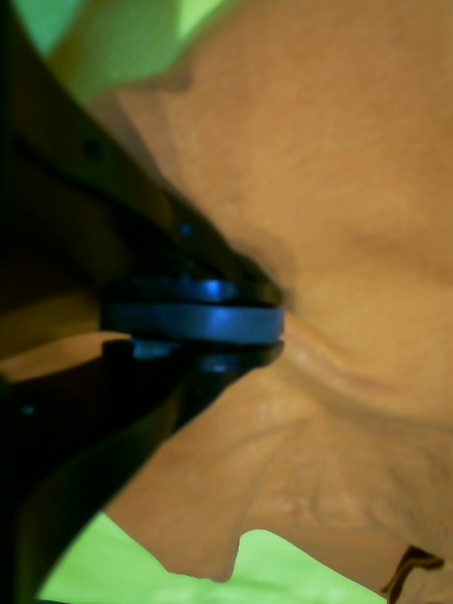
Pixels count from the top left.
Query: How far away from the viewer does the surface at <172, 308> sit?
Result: The camera is 9.8 centimeters from the surface at <172, 308>.
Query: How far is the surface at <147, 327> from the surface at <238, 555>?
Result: The distance is about 20.6 centimeters.
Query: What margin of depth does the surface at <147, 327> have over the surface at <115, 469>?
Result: 3.3 centimeters behind.
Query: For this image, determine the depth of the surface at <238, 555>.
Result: Looks like 24.5 centimeters.
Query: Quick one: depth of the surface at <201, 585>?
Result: It's about 25.6 centimeters away.
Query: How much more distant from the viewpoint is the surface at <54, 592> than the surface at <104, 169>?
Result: It's 17.3 centimeters deeper.
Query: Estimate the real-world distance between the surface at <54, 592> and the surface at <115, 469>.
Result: About 23.9 centimeters apart.
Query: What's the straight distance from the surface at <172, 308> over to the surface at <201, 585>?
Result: 23.5 centimeters
